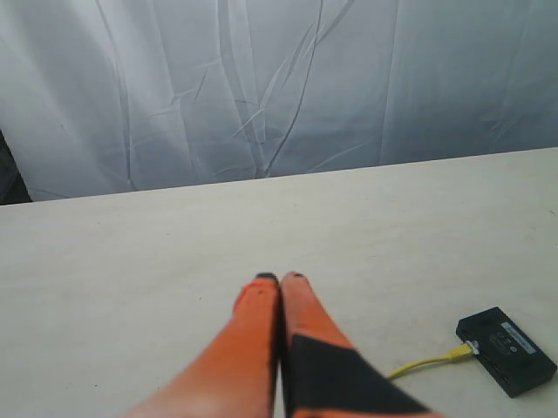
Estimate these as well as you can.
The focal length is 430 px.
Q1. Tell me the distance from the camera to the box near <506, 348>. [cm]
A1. 44.2 cm

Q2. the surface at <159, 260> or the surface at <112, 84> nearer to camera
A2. the surface at <159, 260>

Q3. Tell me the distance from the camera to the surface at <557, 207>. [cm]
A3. 68.1 cm

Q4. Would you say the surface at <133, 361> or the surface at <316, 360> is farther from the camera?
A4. the surface at <133, 361>

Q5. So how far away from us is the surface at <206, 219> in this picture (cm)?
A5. 67.4 cm

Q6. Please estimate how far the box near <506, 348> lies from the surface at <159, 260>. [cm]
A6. 43.2 cm

